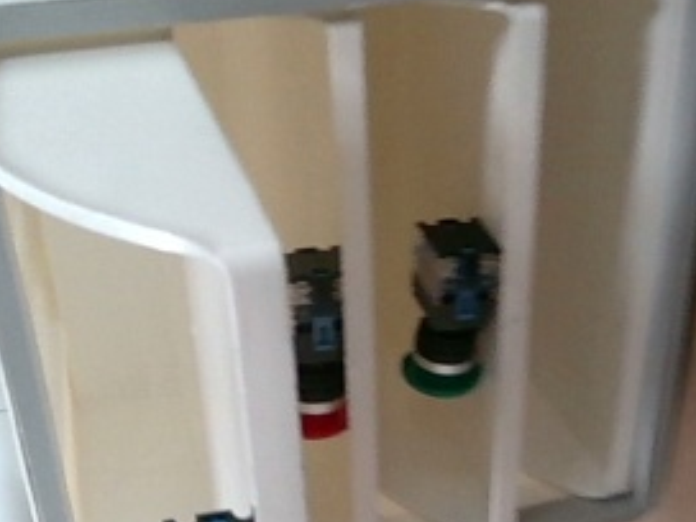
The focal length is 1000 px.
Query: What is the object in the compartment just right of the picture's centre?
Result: It is a push button with a green cap and a dark body.
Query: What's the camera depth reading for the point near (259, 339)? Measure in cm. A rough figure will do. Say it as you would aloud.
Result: twenty centimetres
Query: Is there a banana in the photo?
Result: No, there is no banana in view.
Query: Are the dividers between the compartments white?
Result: Yes, they're white.
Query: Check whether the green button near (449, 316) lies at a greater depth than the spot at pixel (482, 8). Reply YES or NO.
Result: YES
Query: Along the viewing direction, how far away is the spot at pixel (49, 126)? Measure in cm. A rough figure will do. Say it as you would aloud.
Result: twenty-six centimetres
